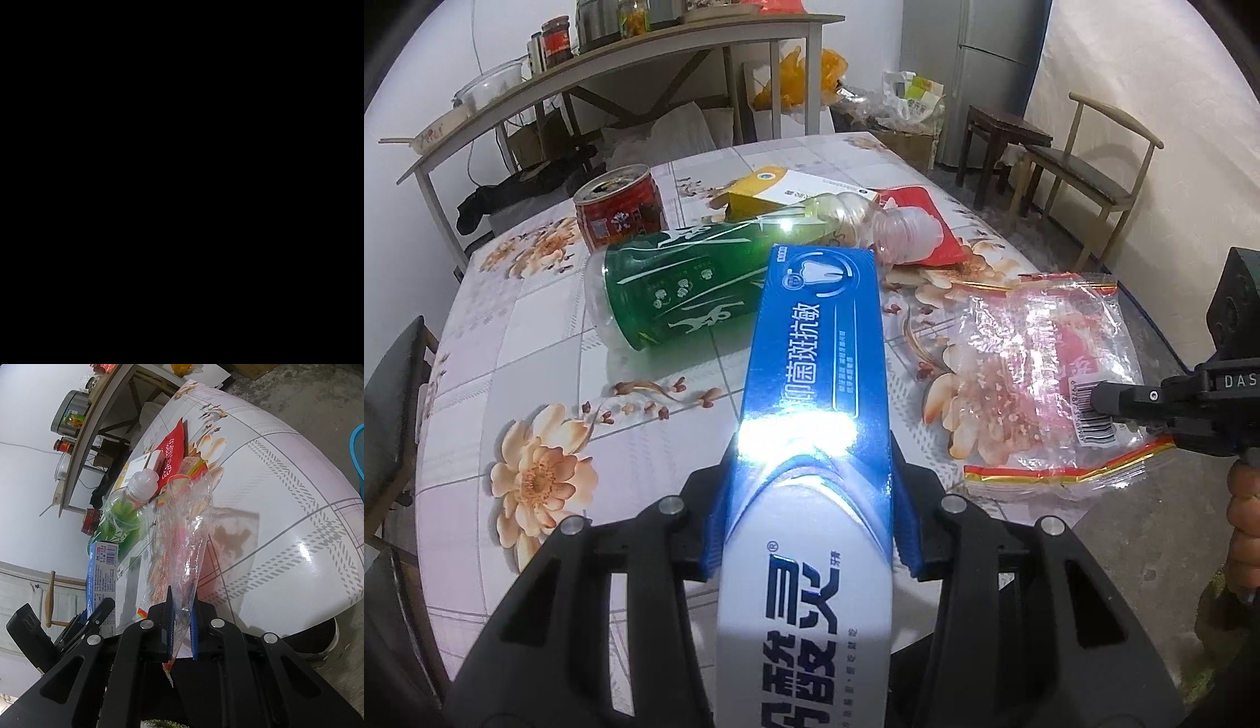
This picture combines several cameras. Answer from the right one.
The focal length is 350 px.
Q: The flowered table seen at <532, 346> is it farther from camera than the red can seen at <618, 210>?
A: yes
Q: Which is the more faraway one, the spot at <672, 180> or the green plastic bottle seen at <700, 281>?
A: the spot at <672, 180>
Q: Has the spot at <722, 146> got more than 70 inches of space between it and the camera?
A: no
